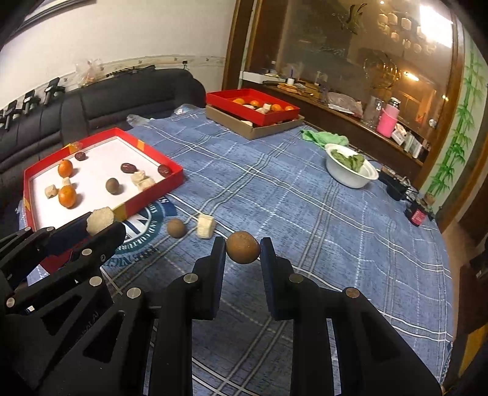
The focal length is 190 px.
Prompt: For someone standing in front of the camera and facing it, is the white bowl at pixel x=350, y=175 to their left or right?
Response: left

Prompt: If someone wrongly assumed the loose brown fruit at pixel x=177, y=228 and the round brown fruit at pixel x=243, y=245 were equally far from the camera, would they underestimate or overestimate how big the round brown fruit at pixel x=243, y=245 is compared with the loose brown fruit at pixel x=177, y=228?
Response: overestimate

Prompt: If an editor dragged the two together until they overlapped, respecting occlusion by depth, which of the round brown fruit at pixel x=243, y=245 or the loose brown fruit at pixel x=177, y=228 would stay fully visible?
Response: the round brown fruit

